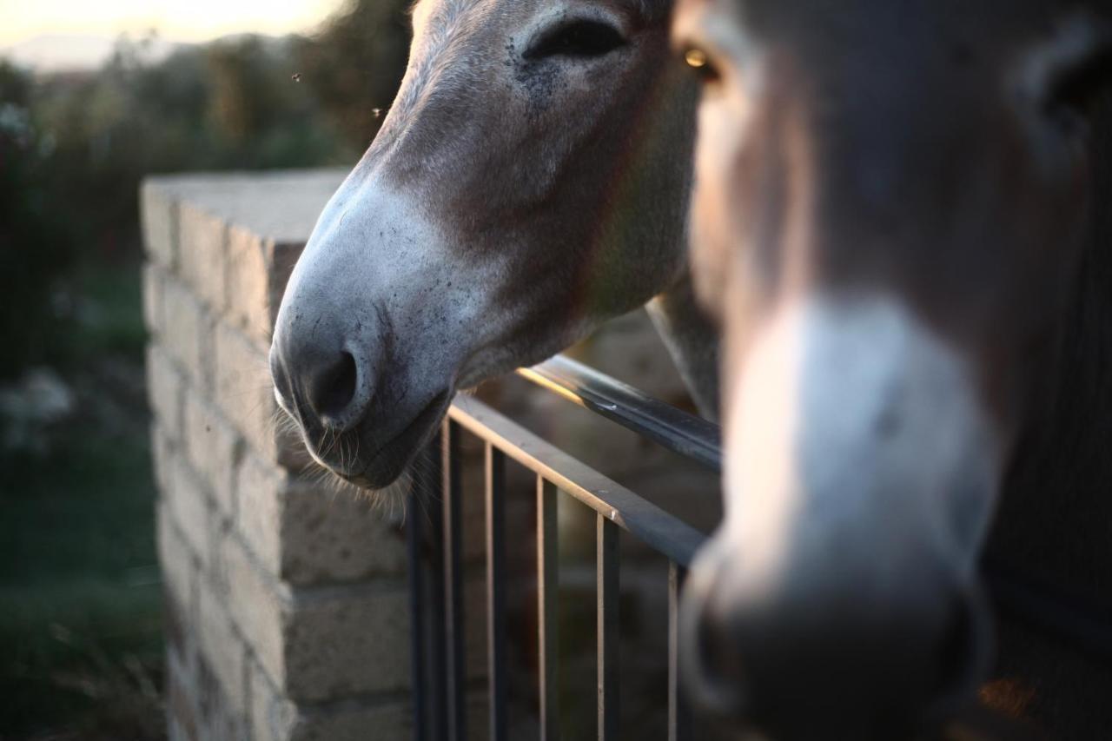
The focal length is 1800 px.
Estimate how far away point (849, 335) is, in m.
1.666
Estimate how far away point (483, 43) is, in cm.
253.7
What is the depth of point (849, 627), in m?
1.611
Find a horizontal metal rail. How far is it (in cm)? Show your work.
Pixel: (582, 480)
Endpoints: (453, 405), (695, 550)
Size in the image = √((695 − 453)² + (550 − 405)²) = 282 px
True size ≈ 36.0 cm
Depth = focal length × true size / size in the image = 1800 × 36.0 / 282 = 229.8 cm
